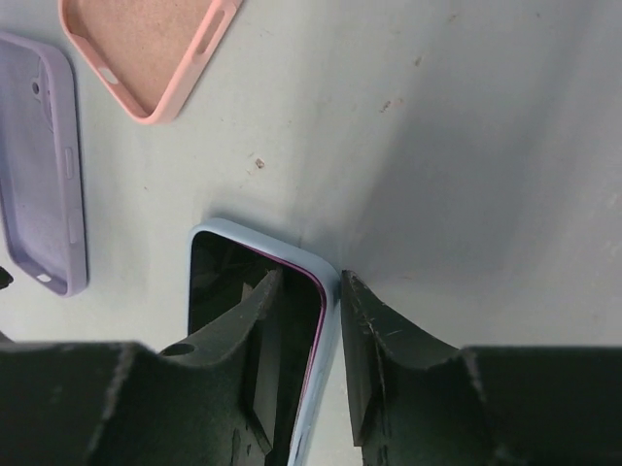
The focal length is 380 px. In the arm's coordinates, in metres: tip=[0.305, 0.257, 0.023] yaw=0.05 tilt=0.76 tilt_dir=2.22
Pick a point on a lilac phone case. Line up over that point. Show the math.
Lilac phone case: pixel (40, 160)
Where the gripper would land: (312, 278)
Error right in the picture ≈ -0.194 m
Error up in the picture ≈ 0.038 m
Picture right, in the arm's axes = (cos(yaw), sin(yaw)) = (cos(0.05), sin(0.05)) = (0.999, 0.050)
Picture up, in the arm's axes = (-sin(yaw), cos(yaw)) = (-0.050, 0.999)
Move = error right · picture right + error up · picture up = -0.194 · (0.999, 0.050) + 0.038 · (-0.050, 0.999) = (-0.196, 0.028) m
Target = tip + move = (0.305, 0.257) + (-0.196, 0.028) = (0.109, 0.285) m
Length of the move = √((-0.196)² + 0.028²) = 0.198 m
Lined up before moving (within 0.02 m)? 0.198 ≥ 0.02, so no
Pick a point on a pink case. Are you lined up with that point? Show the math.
Pink case: pixel (150, 49)
Where the gripper would land: (312, 278)
Error right in the picture ≈ -0.079 m
Error up in the picture ≈ 0.090 m
Picture right, in the arm's axes = (cos(yaw), sin(yaw)) = (cos(0.05), sin(0.05)) = (0.999, 0.050)
Picture up, in the arm's axes = (-sin(yaw), cos(yaw)) = (-0.050, 0.999)
Move = error right · picture right + error up · picture up = -0.079 · (0.999, 0.050) + 0.090 · (-0.050, 0.999) = (-0.083, 0.086) m
Target = tip + move = (0.305, 0.257) + (-0.083, 0.086) = (0.222, 0.343) m
Length of the move = √((-0.083)² + 0.086²) = 0.120 m
Lined up (within 0.02 m)? 0.120 ≥ 0.02, so no
